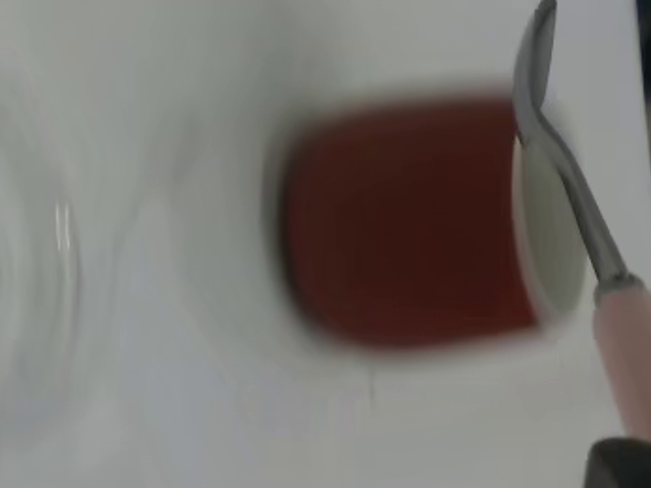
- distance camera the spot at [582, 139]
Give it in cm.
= 75.1
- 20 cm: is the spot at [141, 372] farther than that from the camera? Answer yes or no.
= Yes
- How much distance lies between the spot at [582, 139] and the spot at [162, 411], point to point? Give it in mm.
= 473
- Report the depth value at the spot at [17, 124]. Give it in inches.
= 11.9
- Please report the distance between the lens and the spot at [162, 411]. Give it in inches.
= 13.6
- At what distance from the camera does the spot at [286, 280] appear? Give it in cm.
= 41.4
